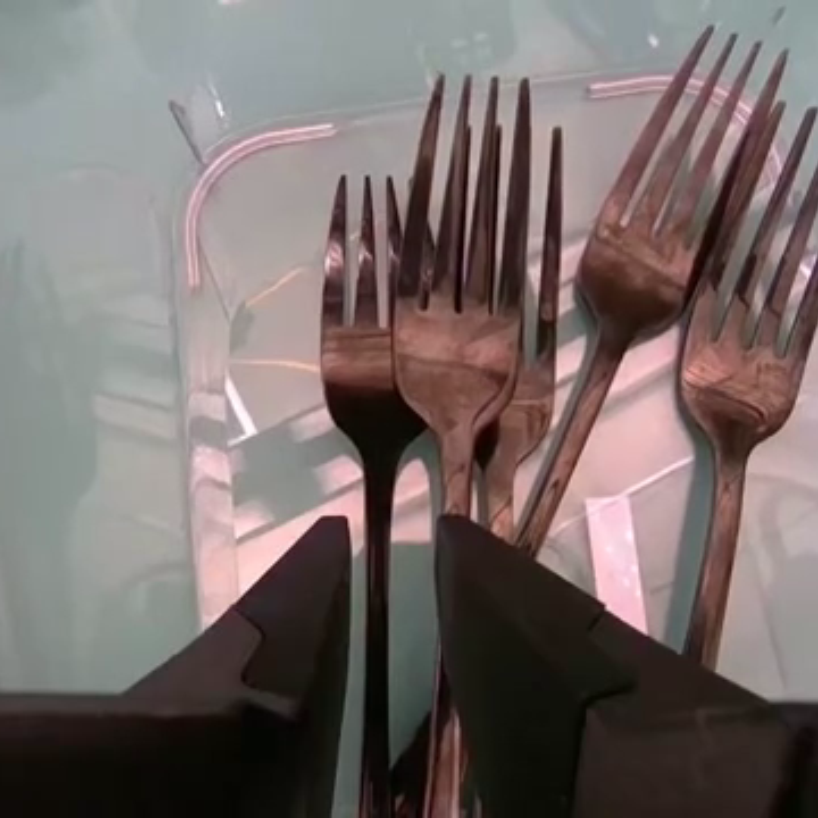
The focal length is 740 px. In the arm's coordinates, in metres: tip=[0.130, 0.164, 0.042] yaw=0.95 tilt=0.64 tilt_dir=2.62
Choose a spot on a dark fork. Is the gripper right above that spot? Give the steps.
Dark fork: pixel (376, 419)
Where the gripper would land: (386, 567)
Offset right in the picture ≈ -0.001 m
Offset up in the picture ≈ 0.029 m
Picture right, in the arm's axes = (cos(yaw), sin(yaw)) = (cos(0.95), sin(0.95)) = (0.582, 0.813)
Picture up, in the arm's axes = (-sin(yaw), cos(yaw)) = (-0.813, 0.582)
Move = offset right * picture right + offset up * picture up = -0.001 * (0.582, 0.813) + 0.029 * (-0.813, 0.582) = (-0.024, 0.016) m
Target = tip + move = (0.130, 0.164) + (-0.024, 0.016) = (0.106, 0.180) m
Length of the move = sqrt((-0.024)^2 + 0.016^2) = 0.029 m
Lined up (within 0.02 m)? 0.029 >= 0.02, so no
